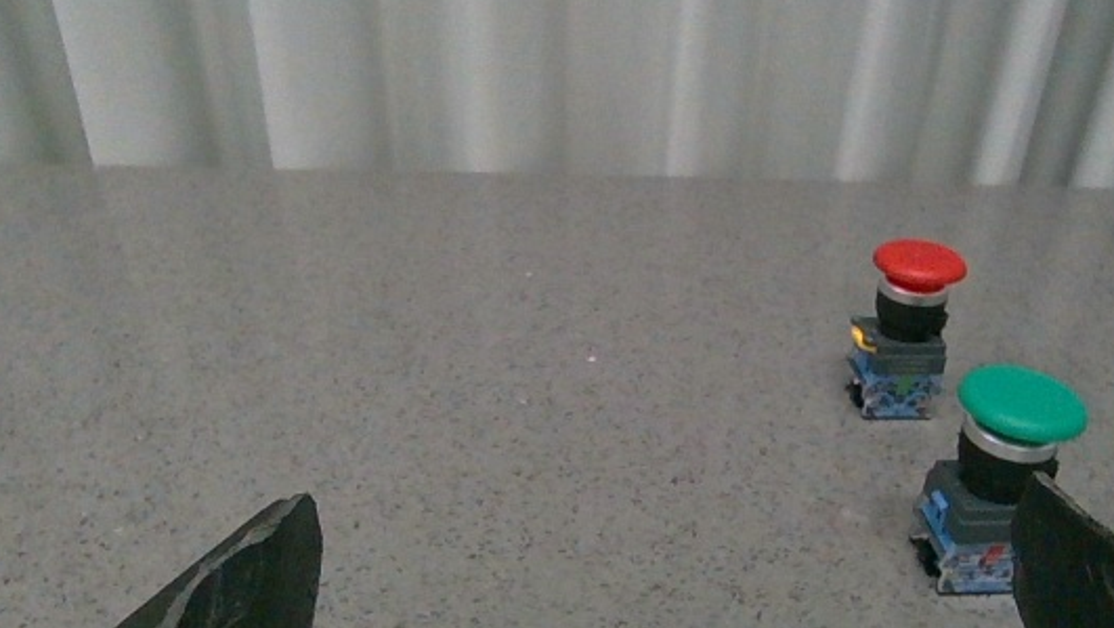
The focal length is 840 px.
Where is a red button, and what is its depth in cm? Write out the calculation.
Position in the image: (922, 267)
Edge pixels: (877, 266), (966, 266)
Span in pixels = 966 - 877 = 89 px
True span ≈ 3.7 cm
Distance = focal length · true span / span in pixels = 840 · 3.7 / 89 = 34.9 cm
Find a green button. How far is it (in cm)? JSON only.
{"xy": [1020, 404], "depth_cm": 26.0}
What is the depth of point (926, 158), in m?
0.69
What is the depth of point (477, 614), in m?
0.28
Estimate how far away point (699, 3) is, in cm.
62.1
